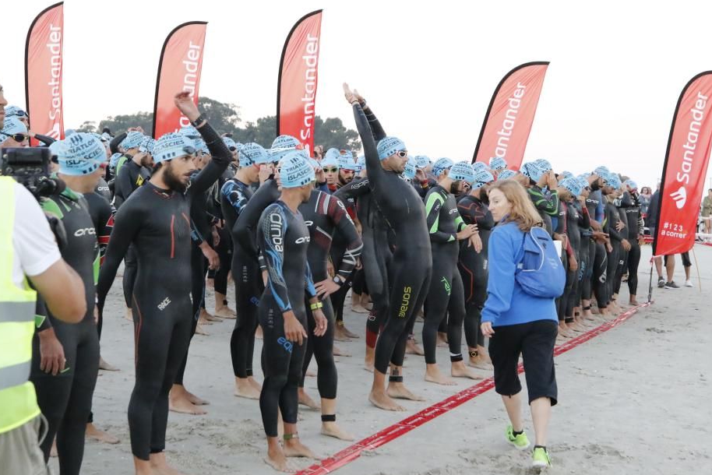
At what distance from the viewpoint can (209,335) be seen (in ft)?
30.4

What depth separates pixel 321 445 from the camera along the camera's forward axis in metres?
5.57

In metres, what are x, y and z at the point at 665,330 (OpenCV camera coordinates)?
(4.50, 1.35, 11.29)

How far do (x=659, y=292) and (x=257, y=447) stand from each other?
39.9 feet

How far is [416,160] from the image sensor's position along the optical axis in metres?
12.4

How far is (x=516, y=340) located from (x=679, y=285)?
12.7 meters

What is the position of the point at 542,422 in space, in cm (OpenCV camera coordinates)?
(124, 123, 517)

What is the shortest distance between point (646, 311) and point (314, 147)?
6.47 m

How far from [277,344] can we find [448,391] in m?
2.84

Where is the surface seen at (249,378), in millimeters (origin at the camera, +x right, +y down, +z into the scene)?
(-945, 1250, 6960)

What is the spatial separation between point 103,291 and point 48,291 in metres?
2.77

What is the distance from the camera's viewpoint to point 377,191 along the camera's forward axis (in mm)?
6954

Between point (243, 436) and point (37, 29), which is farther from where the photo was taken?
point (37, 29)

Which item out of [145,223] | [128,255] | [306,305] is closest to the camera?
[145,223]

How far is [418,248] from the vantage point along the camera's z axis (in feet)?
22.8

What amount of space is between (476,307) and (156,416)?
475 centimetres

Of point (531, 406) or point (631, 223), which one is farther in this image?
point (631, 223)

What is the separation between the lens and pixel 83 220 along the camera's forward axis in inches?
159

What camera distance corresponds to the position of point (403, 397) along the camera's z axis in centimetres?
702

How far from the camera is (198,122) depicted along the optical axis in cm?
507

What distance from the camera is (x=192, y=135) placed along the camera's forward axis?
6.00 meters

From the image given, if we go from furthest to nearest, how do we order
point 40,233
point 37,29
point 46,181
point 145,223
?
point 37,29
point 145,223
point 46,181
point 40,233

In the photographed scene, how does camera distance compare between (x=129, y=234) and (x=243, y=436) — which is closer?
(x=129, y=234)
